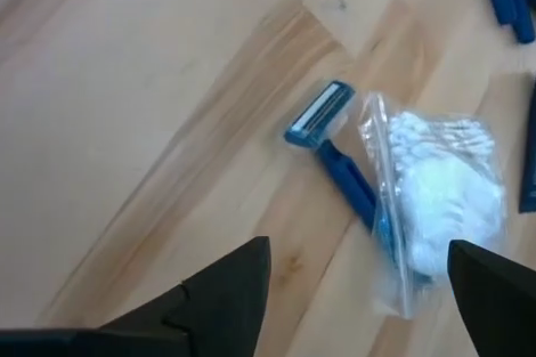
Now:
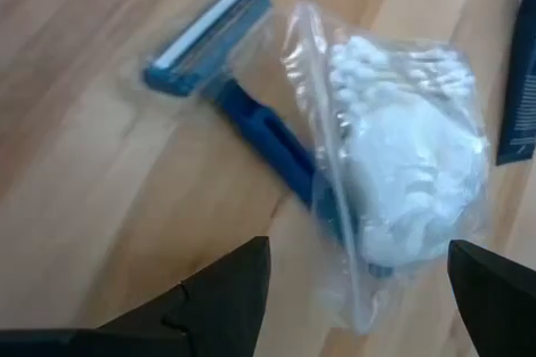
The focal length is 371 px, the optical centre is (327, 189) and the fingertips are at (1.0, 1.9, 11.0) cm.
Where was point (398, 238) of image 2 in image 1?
[435, 252]
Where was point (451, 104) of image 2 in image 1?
[475, 160]
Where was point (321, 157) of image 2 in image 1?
[382, 190]
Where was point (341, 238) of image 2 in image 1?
[394, 250]
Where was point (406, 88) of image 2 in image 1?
[441, 147]
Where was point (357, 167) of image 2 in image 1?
[406, 198]
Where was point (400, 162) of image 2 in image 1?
[437, 198]
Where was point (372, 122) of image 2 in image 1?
[417, 169]
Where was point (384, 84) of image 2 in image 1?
[426, 144]
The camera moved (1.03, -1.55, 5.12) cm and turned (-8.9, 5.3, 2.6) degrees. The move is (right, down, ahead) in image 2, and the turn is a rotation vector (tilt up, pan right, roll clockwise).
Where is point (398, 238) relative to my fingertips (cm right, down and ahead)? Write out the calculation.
Match in image 1: (435, 252)
Lens distortion: small
Corrected for the turn = (435, 252) rotated by (8.9, -5.3, -2.6) degrees = (399, 189)
Parallax in y = 189 - 238 = -49 px
Pixels from centre = 189 - 189 = 0 px
Depth = (focal length * move down - pixels from centre * move ahead) / parallax = (371 * (-1.55) - 0 * 5.12) / (-49) = (-575.05 - 0) / (-49) = -575.05 / (-49) = 11.7 cm
Right of the camera = (x - centre x) * depth / focal length = (398 - 327) * 11.7 / 371 = 2.2 cm
Down from the camera = (y - centre y) * depth / focal length = (238 - 189) * 11.7 / 371 = 1.5 cm
Offset = (right, down, depth) - fingertips = (2.2, 1.5, 11.7) - (1.0, 1.9, 11.0) = (1.2, -0.4, 0.7) cm
Between the fingers? maybe
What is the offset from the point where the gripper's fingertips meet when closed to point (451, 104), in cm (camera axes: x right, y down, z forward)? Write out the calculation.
Match in image 1: (475, 160)
Lens distortion: small
Corrected for the turn = (475, 160) rotated by (8.9, -5.3, -2.6) degrees = (437, 97)
Parallax in x = 437 - 451 = -14 px
Pixels from centre = 437 - 327 = 110 px
Depth = (focal length * move right - pixels from centre * move ahead) / parallax = (371 * 1.03 - 110 * 5.12) / (-14) = (382.13 - 563.2) / (-14) = -181.07 / (-14) = 12.9 cm
Right of the camera = (x - centre x) * depth / focal length = (451 - 327) * 12.9 / 371 = 4.3 cm
Down from the camera = (y - centre y) * depth / focal length = (104 - 189) * 12.9 / 371 = -3.0 cm
Offset = (right, down, depth) - fingertips = (4.3, -3.0, 12.9) - (1.0, 1.9, 11.0) = (3.3, -4.9, 1.9) cm
Between the fingers? no
